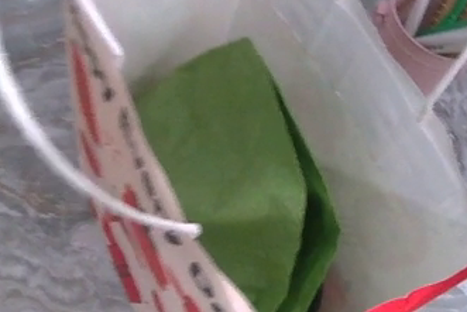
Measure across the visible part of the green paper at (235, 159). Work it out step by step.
Physical span ≈ 14.8 cm
Opposite edges: (187, 63), (308, 305)
Apparent span = √((308 − 187)² + (305 − 63)²) = 271 px
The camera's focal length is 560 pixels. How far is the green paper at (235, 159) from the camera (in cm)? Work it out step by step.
Depth = focal length × physical span ÷ apparent span = 560 × 14.8 ÷ 271 = 30.6 cm
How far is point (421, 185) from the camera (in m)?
0.268
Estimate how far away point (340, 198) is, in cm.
33.2
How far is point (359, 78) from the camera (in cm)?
28.1
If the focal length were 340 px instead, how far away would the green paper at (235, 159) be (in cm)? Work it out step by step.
Depth = focal length × physical span ÷ apparent span = 340 × 14.8 ÷ 271 = 18.6 cm
